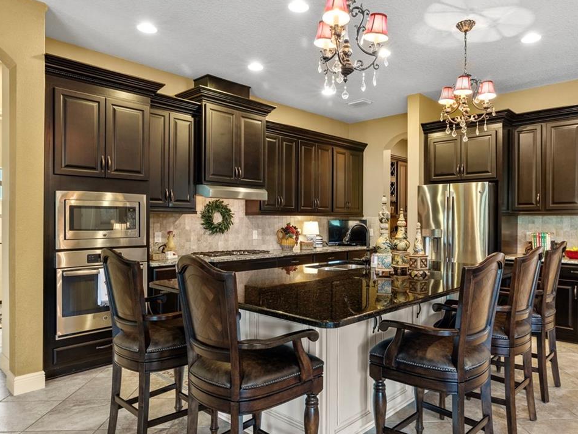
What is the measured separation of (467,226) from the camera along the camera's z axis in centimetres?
494

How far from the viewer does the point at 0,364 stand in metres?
3.81

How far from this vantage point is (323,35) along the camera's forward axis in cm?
241

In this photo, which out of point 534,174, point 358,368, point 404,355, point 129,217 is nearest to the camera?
point 404,355

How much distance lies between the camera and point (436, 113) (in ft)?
19.2

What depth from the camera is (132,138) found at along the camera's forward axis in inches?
158

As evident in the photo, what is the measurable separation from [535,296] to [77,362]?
3.64 meters

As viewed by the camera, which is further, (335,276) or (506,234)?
(506,234)

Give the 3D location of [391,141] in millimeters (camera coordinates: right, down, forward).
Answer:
(1673, -1200, 6733)

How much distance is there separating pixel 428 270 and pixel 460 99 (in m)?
1.53

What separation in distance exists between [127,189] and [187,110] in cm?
129

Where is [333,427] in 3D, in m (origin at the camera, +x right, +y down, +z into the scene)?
(0.25, 1.13, 2.25)

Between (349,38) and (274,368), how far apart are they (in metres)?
3.14

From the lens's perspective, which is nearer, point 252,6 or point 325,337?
point 325,337

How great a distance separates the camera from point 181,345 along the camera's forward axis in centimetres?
229

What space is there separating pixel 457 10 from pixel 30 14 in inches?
130

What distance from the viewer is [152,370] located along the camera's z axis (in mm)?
2216

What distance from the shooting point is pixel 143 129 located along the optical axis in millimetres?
4081

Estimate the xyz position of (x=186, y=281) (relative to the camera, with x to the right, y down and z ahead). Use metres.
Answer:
(-0.43, 0.27, 1.83)

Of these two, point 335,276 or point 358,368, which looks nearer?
point 358,368

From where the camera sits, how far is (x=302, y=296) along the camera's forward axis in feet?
7.23

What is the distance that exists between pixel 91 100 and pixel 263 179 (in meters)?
2.21

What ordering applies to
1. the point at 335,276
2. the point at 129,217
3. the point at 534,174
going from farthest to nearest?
the point at 534,174, the point at 129,217, the point at 335,276
